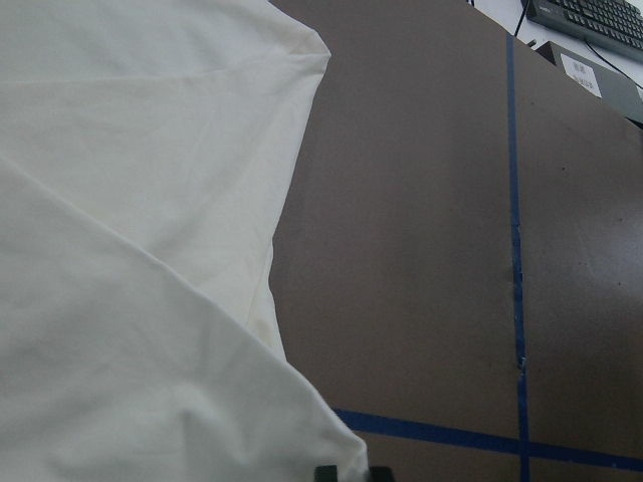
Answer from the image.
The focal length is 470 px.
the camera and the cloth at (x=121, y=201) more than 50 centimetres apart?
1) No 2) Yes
1) No
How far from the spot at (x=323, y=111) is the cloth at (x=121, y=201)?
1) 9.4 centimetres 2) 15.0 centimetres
2) 15.0 centimetres
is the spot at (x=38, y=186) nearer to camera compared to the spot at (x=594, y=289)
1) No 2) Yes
2) Yes
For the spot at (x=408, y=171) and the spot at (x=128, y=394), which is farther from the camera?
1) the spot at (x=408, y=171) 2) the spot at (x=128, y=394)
1) the spot at (x=408, y=171)
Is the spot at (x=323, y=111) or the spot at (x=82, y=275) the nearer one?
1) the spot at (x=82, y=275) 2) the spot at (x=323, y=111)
1) the spot at (x=82, y=275)
